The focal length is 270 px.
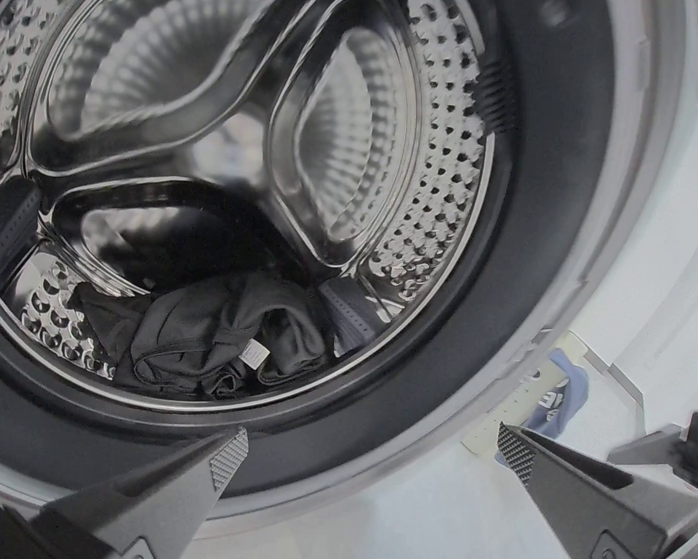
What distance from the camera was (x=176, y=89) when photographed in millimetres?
208

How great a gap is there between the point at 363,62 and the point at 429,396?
372 mm

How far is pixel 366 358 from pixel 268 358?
0.284 feet

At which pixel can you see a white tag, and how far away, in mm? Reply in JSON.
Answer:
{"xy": [256, 355], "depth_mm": 219}

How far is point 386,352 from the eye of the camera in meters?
0.220

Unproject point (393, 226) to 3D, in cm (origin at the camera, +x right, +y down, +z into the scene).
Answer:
(6.8, -8.1, 40.3)

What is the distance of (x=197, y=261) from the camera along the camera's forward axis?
34.4 cm

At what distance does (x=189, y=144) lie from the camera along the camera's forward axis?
0.240 meters

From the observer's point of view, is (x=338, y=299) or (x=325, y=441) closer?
(x=325, y=441)

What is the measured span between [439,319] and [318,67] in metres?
0.287

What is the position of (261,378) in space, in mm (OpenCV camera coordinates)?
(-75, 83, 213)

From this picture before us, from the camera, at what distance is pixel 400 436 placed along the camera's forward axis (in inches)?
6.64

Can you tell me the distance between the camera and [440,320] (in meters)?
0.196

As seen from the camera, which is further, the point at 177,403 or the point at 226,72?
the point at 226,72

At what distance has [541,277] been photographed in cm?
12.5

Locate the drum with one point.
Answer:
(388, 107)

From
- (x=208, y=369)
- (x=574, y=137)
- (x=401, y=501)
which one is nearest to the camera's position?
(x=574, y=137)

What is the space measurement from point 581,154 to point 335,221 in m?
0.341

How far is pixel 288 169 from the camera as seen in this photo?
0.305 m
